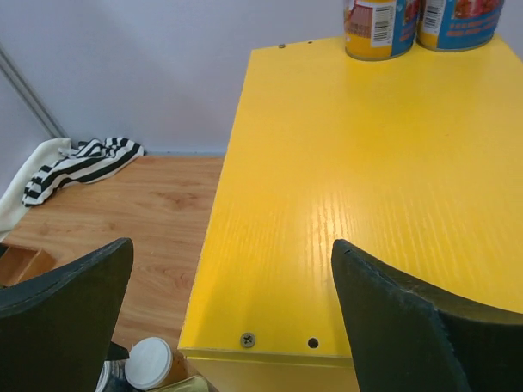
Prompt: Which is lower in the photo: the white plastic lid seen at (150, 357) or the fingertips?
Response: the white plastic lid seen at (150, 357)

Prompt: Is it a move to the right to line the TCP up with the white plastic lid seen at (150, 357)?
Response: no

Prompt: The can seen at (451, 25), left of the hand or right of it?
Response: right

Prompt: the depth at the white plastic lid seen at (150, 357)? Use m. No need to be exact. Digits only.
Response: 0.45

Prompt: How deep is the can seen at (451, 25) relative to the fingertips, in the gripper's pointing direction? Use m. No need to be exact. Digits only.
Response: 0.22

